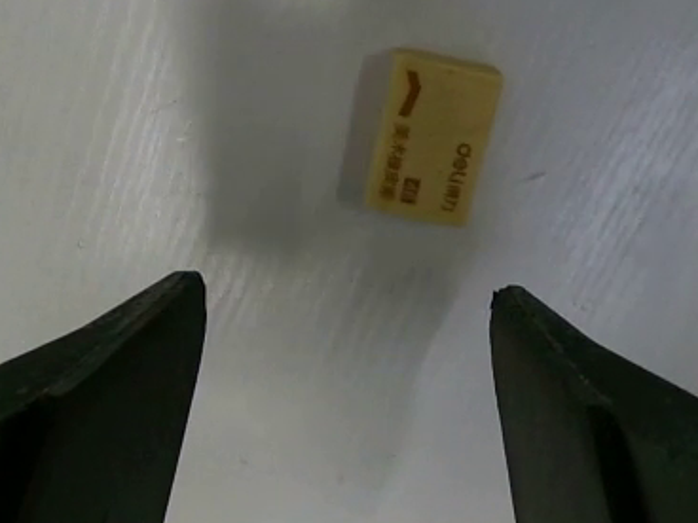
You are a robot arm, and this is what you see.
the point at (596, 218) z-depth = 6.4in.
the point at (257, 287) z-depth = 6.9in.
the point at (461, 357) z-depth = 7.0in.
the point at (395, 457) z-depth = 7.6in.
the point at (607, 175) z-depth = 6.2in.
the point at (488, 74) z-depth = 5.6in.
